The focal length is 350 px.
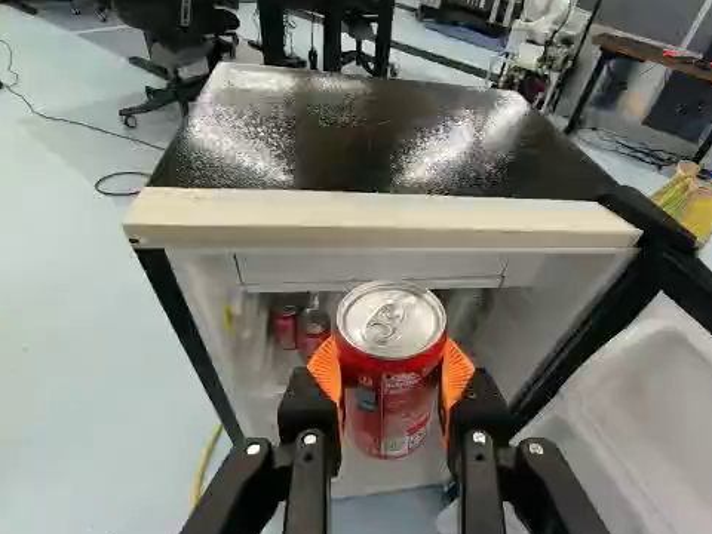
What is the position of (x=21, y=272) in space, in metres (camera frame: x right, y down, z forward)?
(-1.120, 0.023, 1.295)

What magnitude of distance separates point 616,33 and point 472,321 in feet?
10.656

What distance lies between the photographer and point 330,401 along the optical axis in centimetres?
14.2

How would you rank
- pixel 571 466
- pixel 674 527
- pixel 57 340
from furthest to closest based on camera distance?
1. pixel 57 340
2. pixel 571 466
3. pixel 674 527

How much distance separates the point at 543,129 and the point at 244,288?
45.1 cm

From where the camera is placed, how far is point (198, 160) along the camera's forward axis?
345 mm

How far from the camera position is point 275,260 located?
15.76 inches

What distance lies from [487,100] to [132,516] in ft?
3.559

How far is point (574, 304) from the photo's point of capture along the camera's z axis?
393mm

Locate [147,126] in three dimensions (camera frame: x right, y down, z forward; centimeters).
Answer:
(-115.6, -77.7, 217.7)

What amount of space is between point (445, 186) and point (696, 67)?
2.937 metres

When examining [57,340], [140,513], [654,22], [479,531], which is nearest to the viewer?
[479,531]

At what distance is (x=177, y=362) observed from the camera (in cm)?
106.8

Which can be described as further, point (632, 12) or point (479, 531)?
point (632, 12)

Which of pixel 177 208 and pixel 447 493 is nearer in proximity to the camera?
pixel 177 208

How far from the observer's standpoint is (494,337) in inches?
22.84

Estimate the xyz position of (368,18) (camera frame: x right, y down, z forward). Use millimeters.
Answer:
(114, -1976, 2994)

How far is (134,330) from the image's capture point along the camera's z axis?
1.145m

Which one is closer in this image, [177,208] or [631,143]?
[177,208]

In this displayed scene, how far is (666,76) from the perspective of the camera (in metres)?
2.409

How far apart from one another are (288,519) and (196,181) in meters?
0.286

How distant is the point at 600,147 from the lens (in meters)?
2.610

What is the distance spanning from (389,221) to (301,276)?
0.168 meters
